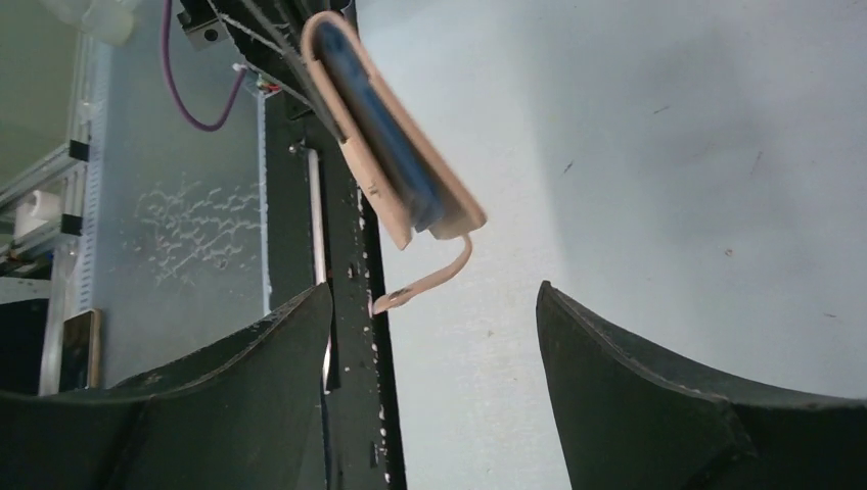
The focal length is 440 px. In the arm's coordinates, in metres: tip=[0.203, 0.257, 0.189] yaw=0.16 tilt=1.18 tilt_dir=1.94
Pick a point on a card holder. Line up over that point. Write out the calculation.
Card holder: at (419, 199)
Spot straight below the gripper: (553, 323)
Offset right in the image ≈ 0.007 m (measured in the arm's xy plane; from this camera angle, the point appears left of the landing spot)
Offset up in the image ≈ 0.026 m
Image right, in the arm's axes = (cos(yaw), sin(yaw)) = (cos(0.16), sin(0.16)) = (0.987, 0.159)
Image up, in the arm's axes = (-sin(yaw), cos(yaw)) = (-0.159, 0.987)
Move = offset right × image right + offset up × image up = 0.007 × (0.987, 0.159) + 0.026 × (-0.159, 0.987) = (0.003, 0.027) m
Target = tip + move = (0.203, 0.257) + (0.003, 0.027) = (0.206, 0.284) m
Length of the move = √(0.003² + 0.027²) = 0.027 m
Lined up already (within 0.02 m)? 0.027 ≥ 0.02, so no
